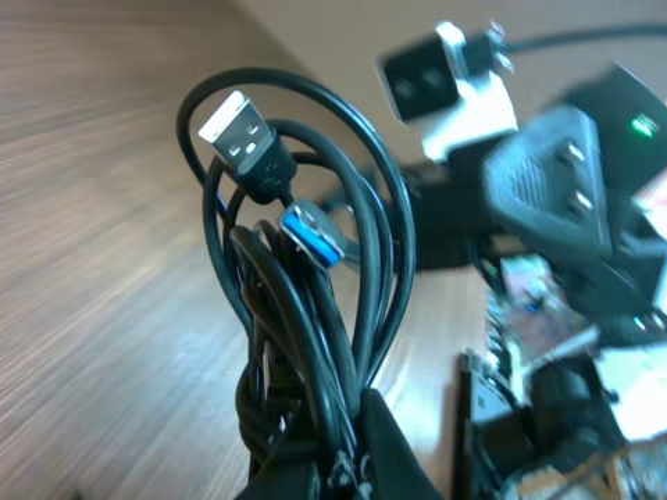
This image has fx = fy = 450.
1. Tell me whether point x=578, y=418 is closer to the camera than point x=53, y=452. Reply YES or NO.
NO
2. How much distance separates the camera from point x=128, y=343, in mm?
320 millimeters
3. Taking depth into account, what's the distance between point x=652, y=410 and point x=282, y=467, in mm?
422 millimeters
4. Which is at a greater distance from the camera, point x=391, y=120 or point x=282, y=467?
point x=391, y=120
